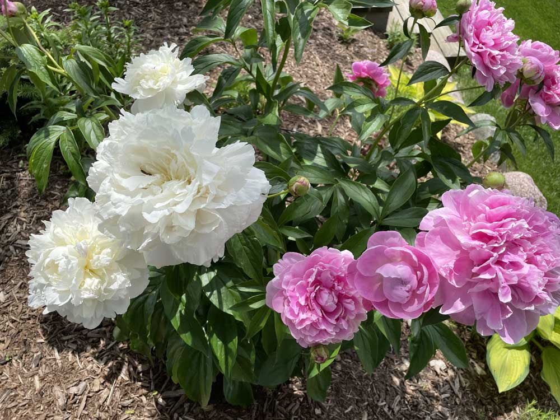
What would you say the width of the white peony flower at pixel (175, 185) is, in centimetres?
15.5 cm or so.

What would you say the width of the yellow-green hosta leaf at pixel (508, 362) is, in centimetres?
7.2 cm or so.

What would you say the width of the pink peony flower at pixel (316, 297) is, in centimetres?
10.2 cm or so.

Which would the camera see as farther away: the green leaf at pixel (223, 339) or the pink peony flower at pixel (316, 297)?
I'd go with the green leaf.

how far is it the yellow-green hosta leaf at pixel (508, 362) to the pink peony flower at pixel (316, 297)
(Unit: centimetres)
About 61.3 cm.

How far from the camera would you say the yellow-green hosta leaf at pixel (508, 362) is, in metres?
Looks like 1.191 m.

